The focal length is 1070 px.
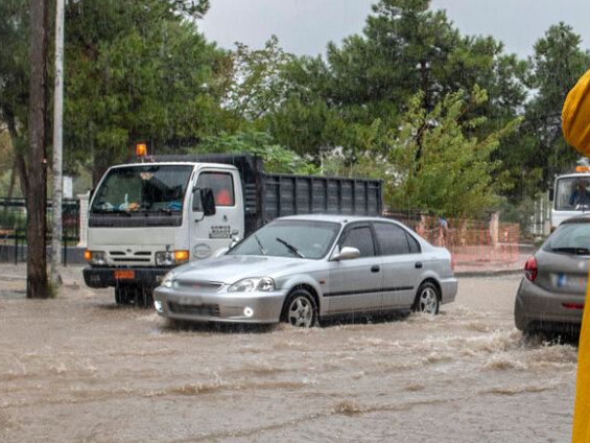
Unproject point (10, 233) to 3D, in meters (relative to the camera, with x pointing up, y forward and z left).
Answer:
(-0.30, 28.42, 7.27)

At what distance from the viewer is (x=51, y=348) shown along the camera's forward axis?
10995 mm

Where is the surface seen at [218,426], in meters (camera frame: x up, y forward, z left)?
(-1.34, 7.11, 0.49)

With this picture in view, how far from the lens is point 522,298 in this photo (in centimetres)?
1077

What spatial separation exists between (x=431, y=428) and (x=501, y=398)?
1.37m

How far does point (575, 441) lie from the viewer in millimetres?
2483

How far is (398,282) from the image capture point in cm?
1371

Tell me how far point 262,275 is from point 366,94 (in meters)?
33.6

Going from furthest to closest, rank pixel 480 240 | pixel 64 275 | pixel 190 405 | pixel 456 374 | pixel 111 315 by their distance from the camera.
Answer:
pixel 480 240, pixel 64 275, pixel 111 315, pixel 456 374, pixel 190 405

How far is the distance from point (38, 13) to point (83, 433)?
37.9 ft

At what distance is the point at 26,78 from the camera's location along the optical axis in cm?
3915

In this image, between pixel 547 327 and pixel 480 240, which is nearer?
pixel 547 327

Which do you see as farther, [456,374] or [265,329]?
[265,329]

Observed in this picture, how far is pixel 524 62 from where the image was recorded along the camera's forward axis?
46642 millimetres

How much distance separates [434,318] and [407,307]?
47 cm

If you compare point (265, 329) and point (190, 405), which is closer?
point (190, 405)

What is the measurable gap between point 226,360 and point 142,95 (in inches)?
1110

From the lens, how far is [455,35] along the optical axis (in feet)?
143

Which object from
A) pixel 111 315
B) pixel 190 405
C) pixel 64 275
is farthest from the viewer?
pixel 64 275

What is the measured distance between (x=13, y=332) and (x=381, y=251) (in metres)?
4.53

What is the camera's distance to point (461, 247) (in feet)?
104

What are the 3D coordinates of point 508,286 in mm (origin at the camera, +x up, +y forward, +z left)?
(-1376, 22192, -4471)

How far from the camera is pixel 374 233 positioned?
1369cm
